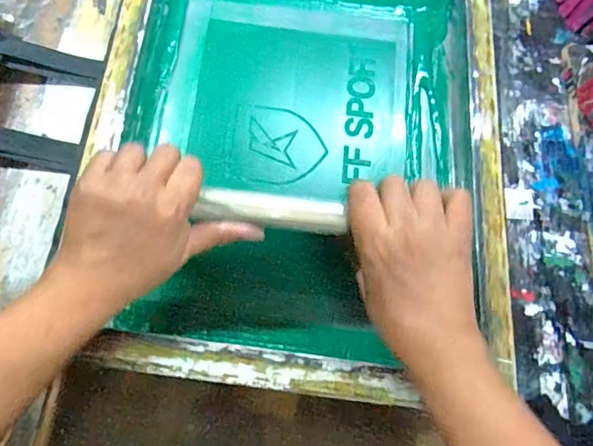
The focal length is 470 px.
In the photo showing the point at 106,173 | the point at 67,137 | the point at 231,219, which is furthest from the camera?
the point at 67,137

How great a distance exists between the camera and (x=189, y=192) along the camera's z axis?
0.33 metres

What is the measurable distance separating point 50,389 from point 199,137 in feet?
0.91

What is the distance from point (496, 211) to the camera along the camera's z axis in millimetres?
464

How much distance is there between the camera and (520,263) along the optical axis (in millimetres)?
495

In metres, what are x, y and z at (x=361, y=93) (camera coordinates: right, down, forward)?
(0.073, -0.147, 0.531)

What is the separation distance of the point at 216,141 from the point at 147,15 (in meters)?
0.15

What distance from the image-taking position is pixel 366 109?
0.53 metres

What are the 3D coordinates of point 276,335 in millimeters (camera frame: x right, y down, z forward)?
(-19, 102, 432)

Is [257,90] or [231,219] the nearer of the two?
[231,219]

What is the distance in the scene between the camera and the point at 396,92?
53.7 cm

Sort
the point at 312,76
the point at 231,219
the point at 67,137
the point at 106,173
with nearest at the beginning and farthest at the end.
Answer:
1. the point at 106,173
2. the point at 231,219
3. the point at 67,137
4. the point at 312,76

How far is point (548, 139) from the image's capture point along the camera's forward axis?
1.786 feet

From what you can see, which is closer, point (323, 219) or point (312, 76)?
point (323, 219)

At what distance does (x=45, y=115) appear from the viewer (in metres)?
0.48

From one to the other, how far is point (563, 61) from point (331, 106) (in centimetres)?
28.9

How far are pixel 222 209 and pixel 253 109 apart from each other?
193 millimetres

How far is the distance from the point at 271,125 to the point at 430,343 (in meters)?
0.28

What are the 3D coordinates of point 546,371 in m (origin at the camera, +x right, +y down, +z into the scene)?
(0.229, 0.136, 0.465)

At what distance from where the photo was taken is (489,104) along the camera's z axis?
50.1 centimetres

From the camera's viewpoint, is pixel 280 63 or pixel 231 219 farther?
pixel 280 63

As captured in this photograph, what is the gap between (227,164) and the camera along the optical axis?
0.48m
